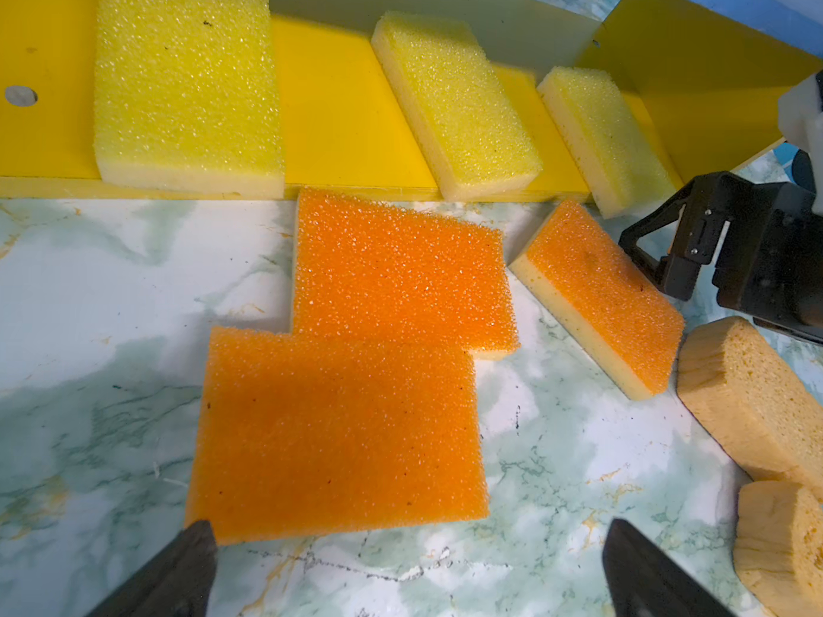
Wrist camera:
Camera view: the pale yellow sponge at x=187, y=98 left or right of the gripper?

The pale yellow sponge at x=187, y=98 is positioned to the gripper's left.

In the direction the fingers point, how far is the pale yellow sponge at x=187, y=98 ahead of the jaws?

Looking down the gripper's axis, the fingertips are behind the pale yellow sponge at x=187, y=98 by 12 centimeters.

